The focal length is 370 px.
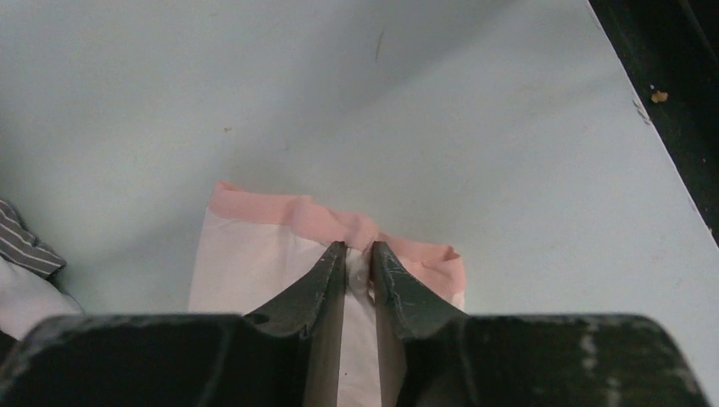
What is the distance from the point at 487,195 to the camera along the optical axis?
16.0 cm

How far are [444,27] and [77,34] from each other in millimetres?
230

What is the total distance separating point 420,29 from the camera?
0.162 m

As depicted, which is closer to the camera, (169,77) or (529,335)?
(529,335)

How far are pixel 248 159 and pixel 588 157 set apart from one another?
0.161 m

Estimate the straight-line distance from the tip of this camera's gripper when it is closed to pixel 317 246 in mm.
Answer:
30

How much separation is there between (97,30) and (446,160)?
22.8cm

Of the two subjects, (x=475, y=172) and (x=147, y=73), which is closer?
(x=475, y=172)

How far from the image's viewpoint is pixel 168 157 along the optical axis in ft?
0.706

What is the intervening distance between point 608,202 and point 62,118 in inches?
12.58

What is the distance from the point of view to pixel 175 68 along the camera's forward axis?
0.680 feet

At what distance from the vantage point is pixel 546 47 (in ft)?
0.481

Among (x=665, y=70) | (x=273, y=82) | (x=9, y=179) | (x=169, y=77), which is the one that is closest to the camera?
(x=665, y=70)

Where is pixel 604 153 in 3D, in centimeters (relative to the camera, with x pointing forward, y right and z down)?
(14.4, 9.7, -2.0)

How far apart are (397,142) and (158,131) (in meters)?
0.146

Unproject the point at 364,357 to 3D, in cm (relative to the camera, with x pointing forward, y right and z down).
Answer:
(17.4, 0.1, 7.3)

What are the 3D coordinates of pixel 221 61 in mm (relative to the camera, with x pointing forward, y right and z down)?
(197, -76, -77)

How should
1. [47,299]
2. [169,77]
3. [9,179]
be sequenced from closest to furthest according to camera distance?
[169,77] < [47,299] < [9,179]

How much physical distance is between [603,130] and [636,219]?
0.123 feet

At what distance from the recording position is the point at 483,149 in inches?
6.24

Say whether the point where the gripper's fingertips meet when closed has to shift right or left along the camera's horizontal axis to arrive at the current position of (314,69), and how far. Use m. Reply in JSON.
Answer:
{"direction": "left", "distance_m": 0.022}

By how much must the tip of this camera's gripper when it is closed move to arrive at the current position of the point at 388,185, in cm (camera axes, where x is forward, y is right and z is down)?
(2.4, 1.4, -2.8)

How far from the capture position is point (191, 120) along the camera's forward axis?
0.679 ft

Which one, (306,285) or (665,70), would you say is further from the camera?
(665,70)

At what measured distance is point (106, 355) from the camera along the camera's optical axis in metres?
0.033

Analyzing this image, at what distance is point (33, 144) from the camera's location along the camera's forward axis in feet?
0.831

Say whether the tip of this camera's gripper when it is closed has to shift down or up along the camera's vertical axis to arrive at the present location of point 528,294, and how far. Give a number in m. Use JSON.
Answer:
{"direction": "down", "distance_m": 0.021}
